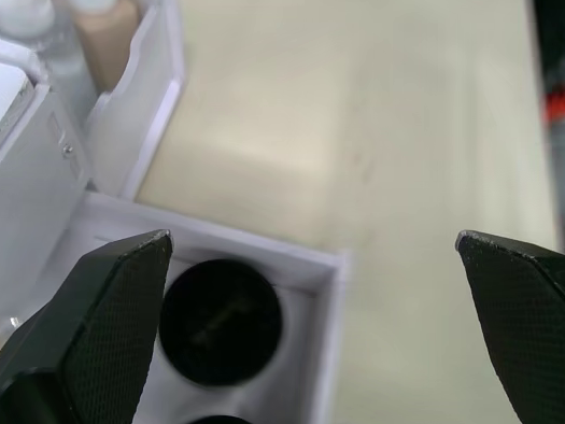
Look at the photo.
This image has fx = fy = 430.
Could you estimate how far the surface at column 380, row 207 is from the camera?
Depth: 25.2 centimetres.
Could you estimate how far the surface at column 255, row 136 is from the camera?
Depth: 26.7 centimetres.
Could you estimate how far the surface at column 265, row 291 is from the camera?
Depth: 17.5 centimetres.
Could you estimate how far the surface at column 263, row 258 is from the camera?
Depth: 18.2 centimetres.
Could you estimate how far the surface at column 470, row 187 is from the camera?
Depth: 26.9 centimetres.
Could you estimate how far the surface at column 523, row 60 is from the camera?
Depth: 34.3 centimetres.
